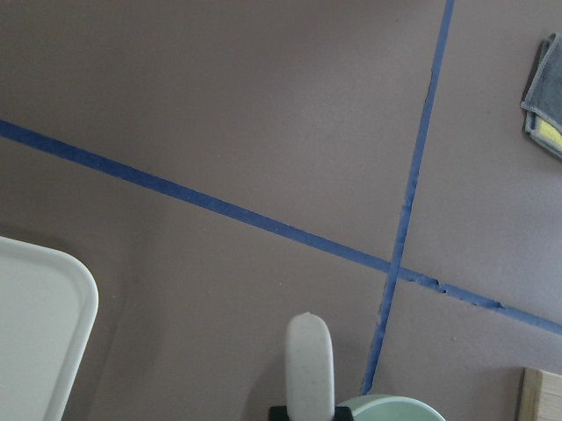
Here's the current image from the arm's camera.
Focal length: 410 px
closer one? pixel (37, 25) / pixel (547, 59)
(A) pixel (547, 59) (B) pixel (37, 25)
B
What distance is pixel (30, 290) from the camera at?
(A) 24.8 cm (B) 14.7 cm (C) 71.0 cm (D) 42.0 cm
A
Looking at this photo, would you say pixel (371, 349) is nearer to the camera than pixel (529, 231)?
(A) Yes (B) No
A
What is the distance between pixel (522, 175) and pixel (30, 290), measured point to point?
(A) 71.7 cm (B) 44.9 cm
B
